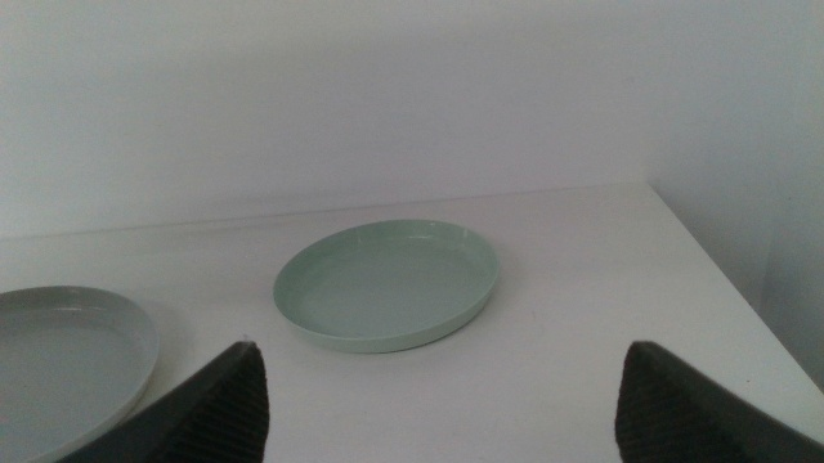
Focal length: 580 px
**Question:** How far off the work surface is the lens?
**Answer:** It's 10.0 in up.

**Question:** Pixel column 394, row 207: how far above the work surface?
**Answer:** Its height is 0.0 in.

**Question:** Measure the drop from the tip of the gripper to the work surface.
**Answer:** The drop is 6.8 in.

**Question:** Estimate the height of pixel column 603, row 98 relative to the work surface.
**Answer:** It's 3.8 in up.

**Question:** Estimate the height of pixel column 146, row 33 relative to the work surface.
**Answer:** Its height is 8.0 in.

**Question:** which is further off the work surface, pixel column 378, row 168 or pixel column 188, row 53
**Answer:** It's pixel column 188, row 53.

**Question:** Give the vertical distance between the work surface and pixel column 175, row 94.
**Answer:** It's 5.7 in up.

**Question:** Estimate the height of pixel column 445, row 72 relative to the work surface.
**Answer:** Its height is 5.4 in.

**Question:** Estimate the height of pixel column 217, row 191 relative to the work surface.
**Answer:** Its height is 1.4 in.

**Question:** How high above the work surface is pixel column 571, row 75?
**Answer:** It's 4.8 in up.

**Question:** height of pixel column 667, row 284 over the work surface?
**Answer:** Its height is 0.0 in.

